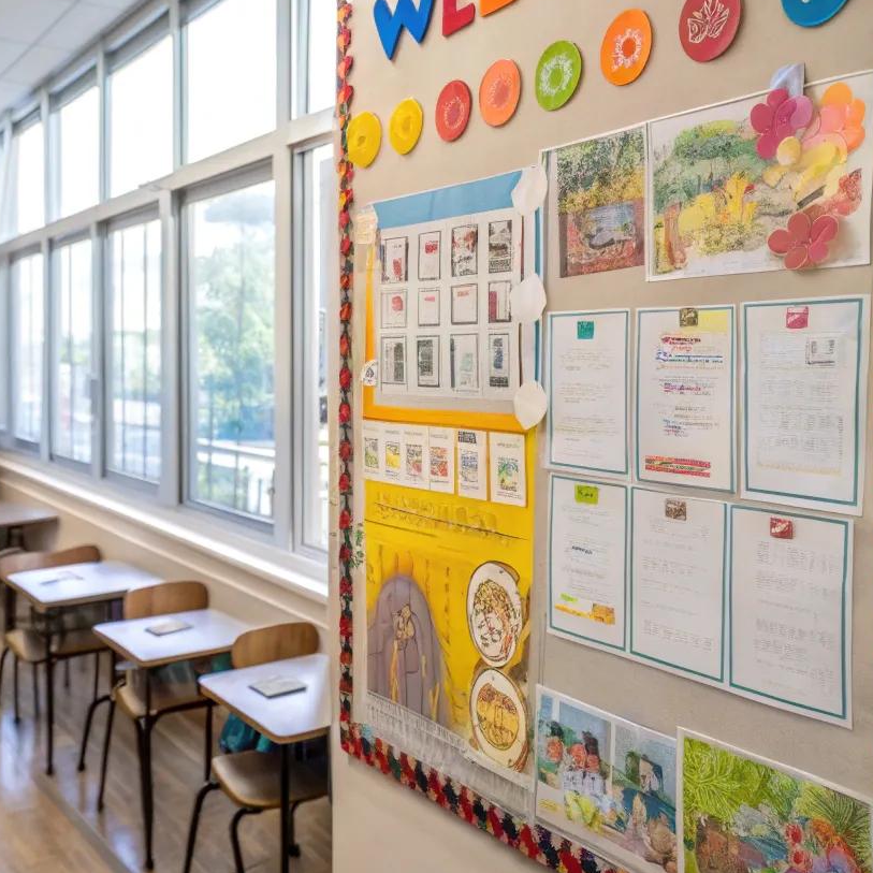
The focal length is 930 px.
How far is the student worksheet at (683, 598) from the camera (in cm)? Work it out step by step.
Endpoints: (681, 495), (677, 674)
Physical size ≈ 25.7 cm
Size in pixels = √((681 − 677)² + (674 − 495)²) = 179 px
Distance from the camera = focal length × physical size / size in pixels = 930 × 25.7 / 179 = 133.5 cm
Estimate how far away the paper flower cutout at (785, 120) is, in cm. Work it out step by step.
Endpoints: (756, 148), (811, 100)
Physical size ≈ 9.6 cm
Size in pixels = √((811 − 756)² + (148 − 100)²) = 73 px
Distance from the camera = focal length × physical size / size in pixels = 930 × 9.6 / 73 = 122.3 cm
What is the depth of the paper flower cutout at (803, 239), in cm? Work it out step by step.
Endpoints: (767, 239), (837, 239)
Physical size ≈ 8.9 cm
Size in pixels = 837 − 767 = 70 px
Distance from the camera = focal length × physical size / size in pixels = 930 × 8.9 / 70 = 118.2 cm
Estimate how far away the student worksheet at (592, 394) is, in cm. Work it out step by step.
Endpoints: (588, 313), (587, 474)
Physical size ≈ 25.7 cm
Size in pixels = √((588 − 587)² + (474 − 313)²) = 161 px
Distance from the camera = focal length × physical size / size in pixels = 930 × 25.7 / 161 = 148.5 cm
